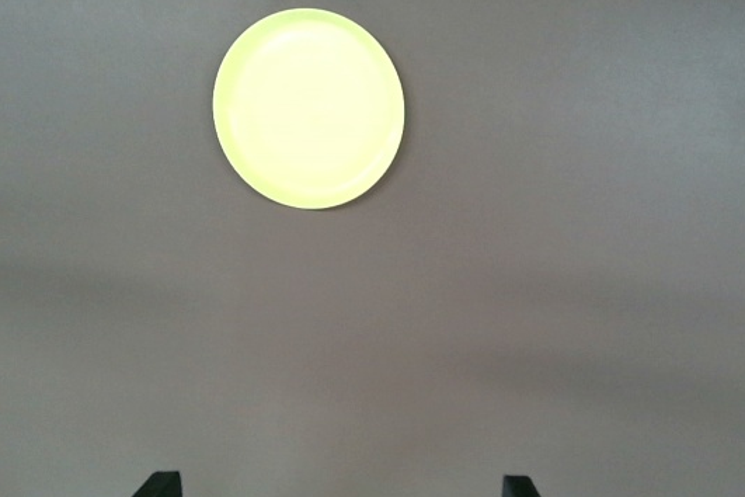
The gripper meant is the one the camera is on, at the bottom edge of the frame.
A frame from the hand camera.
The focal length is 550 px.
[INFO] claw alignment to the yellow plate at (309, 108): left: 2.3in; up: 7.7in
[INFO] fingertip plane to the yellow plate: 15.7in
